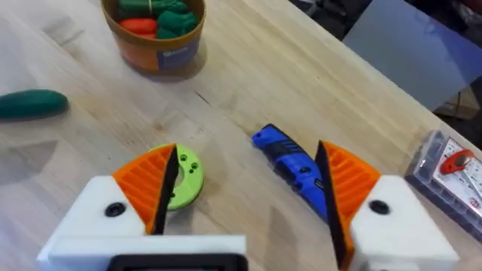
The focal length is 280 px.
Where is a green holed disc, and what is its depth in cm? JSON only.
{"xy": [184, 177], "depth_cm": 37.1}
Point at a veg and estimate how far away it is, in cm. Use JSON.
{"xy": [30, 105], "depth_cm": 35.5}
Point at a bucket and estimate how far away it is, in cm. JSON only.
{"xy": [154, 30], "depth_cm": 40.5}
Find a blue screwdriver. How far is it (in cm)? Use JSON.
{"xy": [294, 162], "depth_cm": 39.7}
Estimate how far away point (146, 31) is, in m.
0.399
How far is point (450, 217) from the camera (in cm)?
46.0
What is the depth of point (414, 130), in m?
0.524
